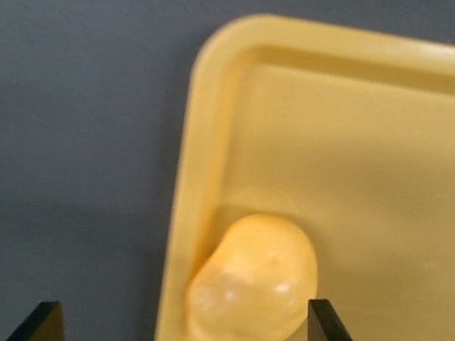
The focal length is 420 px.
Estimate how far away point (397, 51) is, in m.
0.21
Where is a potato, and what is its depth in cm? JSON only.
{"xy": [253, 284], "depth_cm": 22.4}
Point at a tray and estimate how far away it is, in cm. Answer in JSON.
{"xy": [426, 165], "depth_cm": 25.0}
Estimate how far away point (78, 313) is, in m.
0.29
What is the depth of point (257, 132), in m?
0.25
